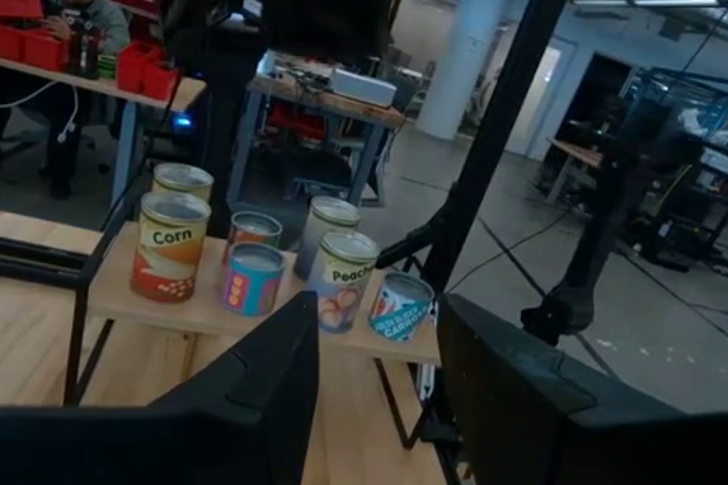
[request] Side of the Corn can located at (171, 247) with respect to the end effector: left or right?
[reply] left
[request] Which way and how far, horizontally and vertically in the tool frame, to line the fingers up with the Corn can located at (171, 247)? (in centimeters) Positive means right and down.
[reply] (-18.0, 11.9)
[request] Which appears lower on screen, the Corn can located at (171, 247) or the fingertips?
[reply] the fingertips
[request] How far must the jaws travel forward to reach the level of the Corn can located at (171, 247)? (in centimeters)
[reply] 35.0
